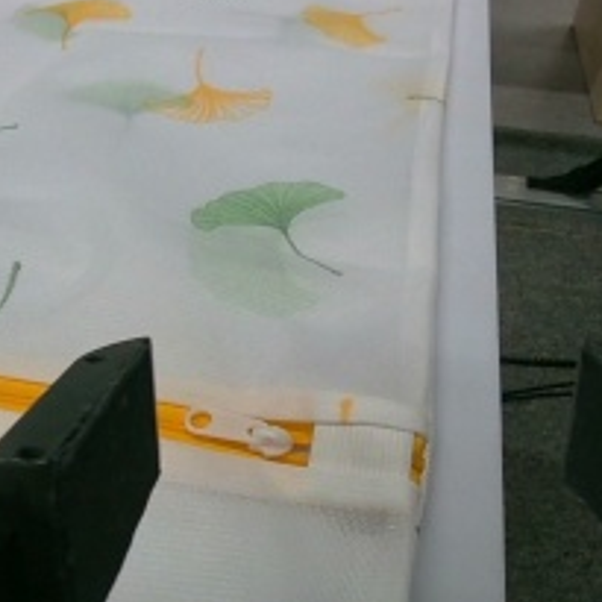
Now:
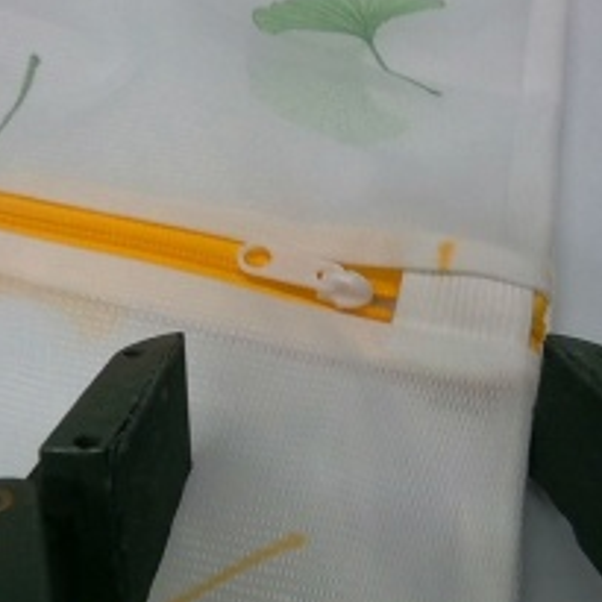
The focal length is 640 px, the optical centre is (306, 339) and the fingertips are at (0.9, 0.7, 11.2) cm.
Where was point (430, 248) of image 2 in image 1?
[334, 404]
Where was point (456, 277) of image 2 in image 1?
[354, 427]
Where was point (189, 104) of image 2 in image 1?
[141, 290]
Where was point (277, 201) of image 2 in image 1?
[215, 370]
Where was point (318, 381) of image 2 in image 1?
[252, 518]
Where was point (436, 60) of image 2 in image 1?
[338, 244]
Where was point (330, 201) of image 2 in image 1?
[257, 367]
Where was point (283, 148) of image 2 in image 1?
[218, 324]
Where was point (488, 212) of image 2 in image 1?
[379, 371]
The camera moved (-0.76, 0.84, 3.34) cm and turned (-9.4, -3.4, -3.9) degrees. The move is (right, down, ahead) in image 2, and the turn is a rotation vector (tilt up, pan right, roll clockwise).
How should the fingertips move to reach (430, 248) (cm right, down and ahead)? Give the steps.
In image 1: (334, 404)
Lens distortion: small
With the camera's turn undone = (334, 404) rotated by (9.4, 3.4, 3.9) degrees = (371, 302)
Shift in x = 371 − 430 = -59 px
Pixels from centre = 371 − 306 = 65 px
Depth = (focal length × move right − pixels from centre × move ahead) ÷ shift = (640 × (-0.76) − 65 × 3.34) ÷ (-59) = (-486.4 − 217.1) ÷ (-59) = -703.5 ÷ (-59) = 11.9 cm
Right of the camera = (x − centre x) × depth ÷ focal length = (430 − 306) × 11.9 ÷ 640 = 2.3 cm
Down from the camera = (y − centre y) × depth ÷ focal length = (248 − 339) × 11.9 ÷ 640 = -1.7 cm
From the fingertips = (right, down, depth) − fingertips = (2.3, -1.7, 11.9) − (0.9, 0.7, 11.2) = (1.4, -2.4, 0.7) cm
Would closing now pinch that exact spot? no
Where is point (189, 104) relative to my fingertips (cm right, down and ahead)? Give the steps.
In image 1: (141, 290)
Lens distortion: small
With the camera's turn undone = (141, 290) rotated by (9.4, 3.4, 3.9) degrees = (184, 173)
Shift in y = 173 − 104 = 69 px
Pixels from centre = 173 − 339 = -166 px
Depth = (focal length × move down − pixels from centre × move ahead) ÷ shift = (640 × 0.84 − (-166) × 3.34) ÷ 69 = (537.6 − (-554.44)) ÷ 69 = 1092.04 ÷ 69 = 15.8 cm
Right of the camera = (x − centre x) × depth ÷ focal length = (189 − 306) × 15.8 ÷ 640 = -2.9 cm
Down from the camera = (y − centre y) × depth ÷ focal length = (104 − 339) × 15.8 ÷ 640 = -5.8 cm
From the fingertips = (right, down, depth) − fingertips = (-2.9, -5.8, 15.8) − (0.9, 0.7, 11.2) = (-3.8, -6.5, 4.6) cm
Would closing now pinch that exact spot? no
